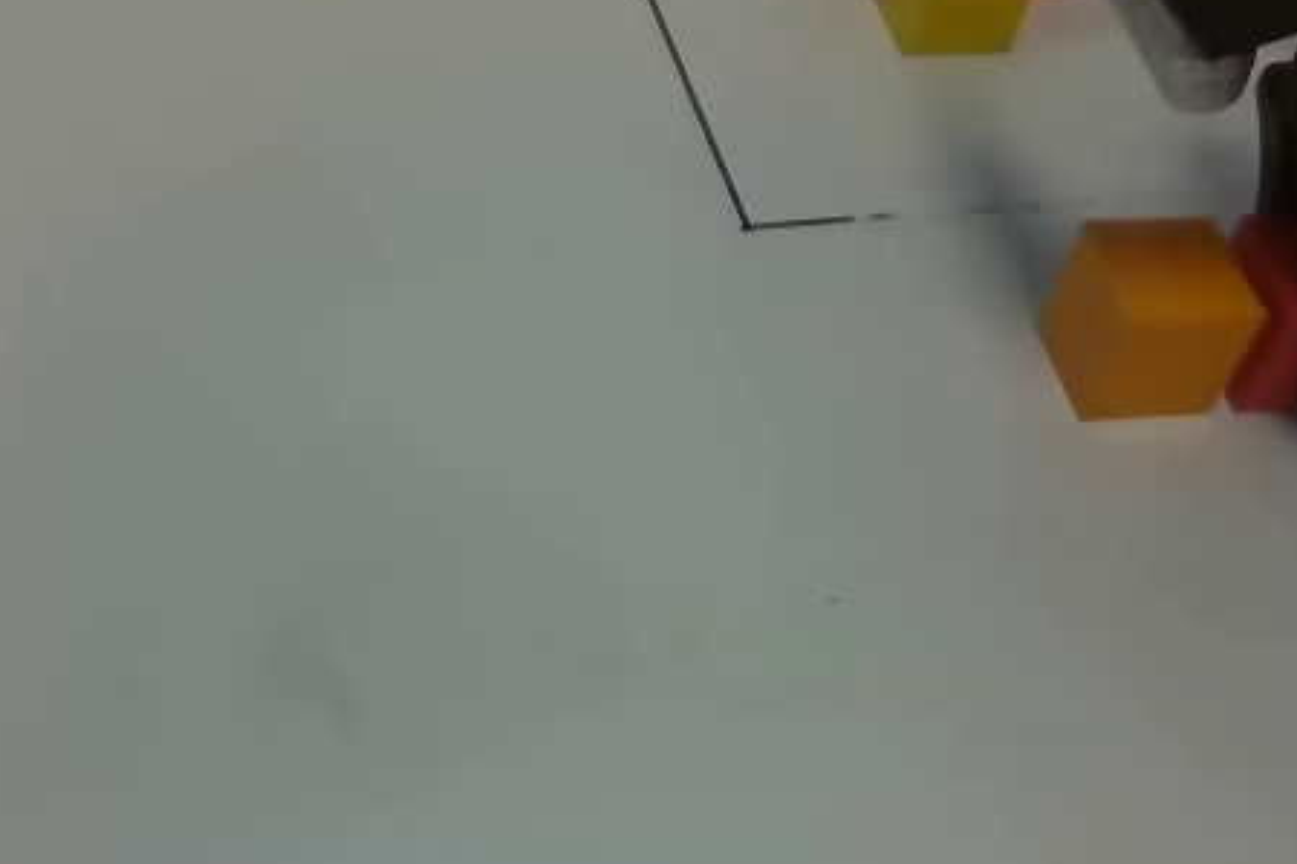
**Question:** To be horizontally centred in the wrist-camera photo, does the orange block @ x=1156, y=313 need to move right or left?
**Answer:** Left.

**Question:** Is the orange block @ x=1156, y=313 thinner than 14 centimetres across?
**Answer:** Yes.

